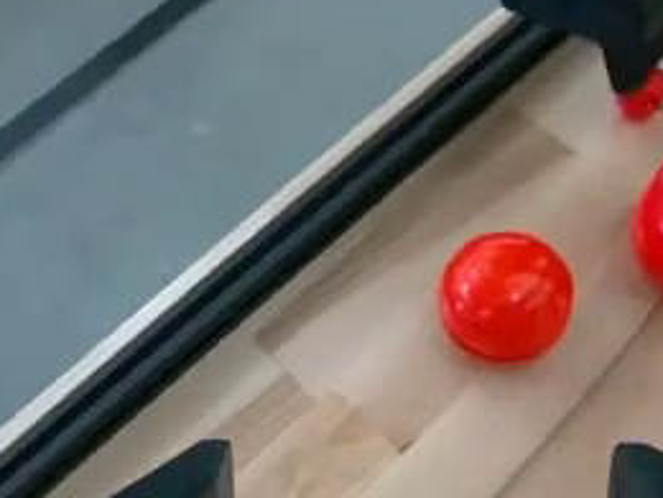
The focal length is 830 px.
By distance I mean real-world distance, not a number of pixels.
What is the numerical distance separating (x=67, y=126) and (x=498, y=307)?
147.5 cm

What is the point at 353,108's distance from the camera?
5.054ft

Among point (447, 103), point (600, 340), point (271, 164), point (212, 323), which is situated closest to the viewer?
point (600, 340)

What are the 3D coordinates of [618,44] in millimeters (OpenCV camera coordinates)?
(94, -66, 275)

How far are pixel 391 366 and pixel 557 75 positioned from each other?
177 millimetres

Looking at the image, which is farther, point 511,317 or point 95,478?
point 95,478

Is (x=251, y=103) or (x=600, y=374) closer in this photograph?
(x=600, y=374)

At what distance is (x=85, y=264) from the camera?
1462 millimetres

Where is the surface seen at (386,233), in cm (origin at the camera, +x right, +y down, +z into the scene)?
(2.6, -0.6, 39.1)

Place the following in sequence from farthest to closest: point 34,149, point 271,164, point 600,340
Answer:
1. point 34,149
2. point 271,164
3. point 600,340

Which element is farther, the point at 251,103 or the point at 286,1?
the point at 286,1

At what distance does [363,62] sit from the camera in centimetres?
160.2

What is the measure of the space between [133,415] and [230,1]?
1.523 m

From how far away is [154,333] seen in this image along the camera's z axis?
369 mm

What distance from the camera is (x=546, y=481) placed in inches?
12.52

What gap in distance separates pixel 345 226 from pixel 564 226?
0.101 m

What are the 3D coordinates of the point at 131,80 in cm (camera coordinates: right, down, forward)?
(-39.7, -33.1, 169.2)

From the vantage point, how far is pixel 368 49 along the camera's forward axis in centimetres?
161.8

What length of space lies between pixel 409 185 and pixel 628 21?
15.3 cm

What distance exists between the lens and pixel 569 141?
401mm

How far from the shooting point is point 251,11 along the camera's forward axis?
173.6 centimetres

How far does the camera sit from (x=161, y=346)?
0.367 m

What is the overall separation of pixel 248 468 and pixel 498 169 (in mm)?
183
